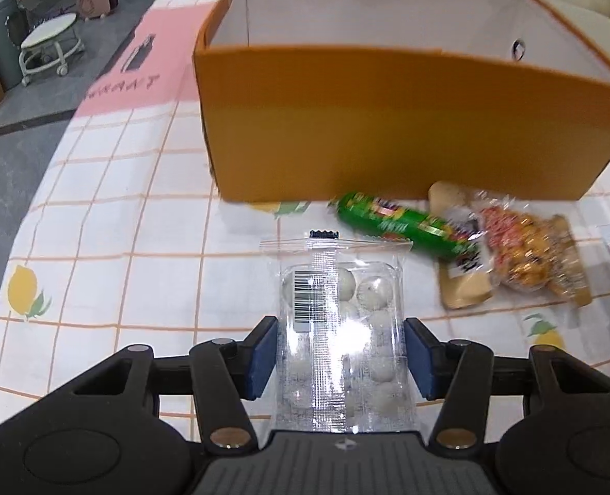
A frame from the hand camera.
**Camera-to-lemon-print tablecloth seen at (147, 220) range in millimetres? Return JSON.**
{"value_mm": 249}

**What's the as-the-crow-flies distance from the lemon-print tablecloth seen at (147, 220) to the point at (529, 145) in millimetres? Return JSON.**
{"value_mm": 260}

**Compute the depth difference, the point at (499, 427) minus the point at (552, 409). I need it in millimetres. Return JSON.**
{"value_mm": 110}

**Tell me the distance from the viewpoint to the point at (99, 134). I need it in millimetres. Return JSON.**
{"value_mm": 306}

